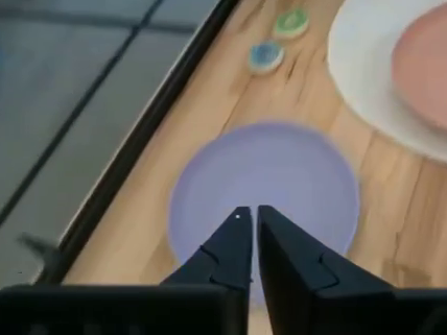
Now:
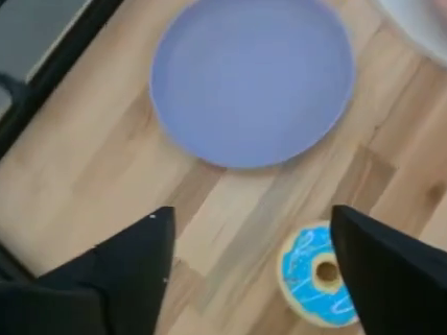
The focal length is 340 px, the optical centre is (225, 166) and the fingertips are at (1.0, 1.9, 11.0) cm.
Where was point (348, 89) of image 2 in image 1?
[355, 205]
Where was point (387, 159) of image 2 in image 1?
[419, 268]
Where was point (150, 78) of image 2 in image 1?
[168, 227]
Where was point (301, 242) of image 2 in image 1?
out of view
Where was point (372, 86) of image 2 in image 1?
[380, 195]
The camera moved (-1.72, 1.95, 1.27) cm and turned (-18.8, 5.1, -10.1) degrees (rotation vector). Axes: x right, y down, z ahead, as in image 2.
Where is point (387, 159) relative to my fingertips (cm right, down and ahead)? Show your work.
Match in image 1: (419, 268)
Lens distortion: small
Without the rotation = (419, 268) rotated by (18.8, -5.1, 10.1) degrees = (362, 179)
Shift in x = 362 - 387 = -25 px
Pixels from centre = 362 - 225 = 137 px
Depth = (focal length · move right - pixels from centre · move ahead) / shift = (340 · (-1.72) - 137 · 1.27) / (-25) = (-584.8 - 173.99) / (-25) = -758.79 / (-25) = 30.4 cm
Right of the camera ≈ 14.7 cm
Down from the camera ≈ -0.7 cm
Offset = (right, down, depth) - fingertips = (14.7, -0.7, 30.4) - (1.0, 1.9, 11.0) = (13.7, -2.6, 19.4) cm
Between the fingers? no
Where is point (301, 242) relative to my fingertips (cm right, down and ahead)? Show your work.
Match in image 1: out of view, so can't triangulate
Depth ≈ 27.9 cm
Right of the camera = (x - centre x) · depth / focal length = (301 - 225) · 27.9 / 340 = 6.2 cm
Down from the camera = (y - centre y) · depth / focal length = (242 - 166) · 27.9 / 340 = 6.2 cm
Offset = (right, down, depth) - fingertips = (6.2, 6.2, 27.9) - (1.0, 1.9, 11.0) = (5.2, 4.3, 16.9) cm
Between the fingers? no
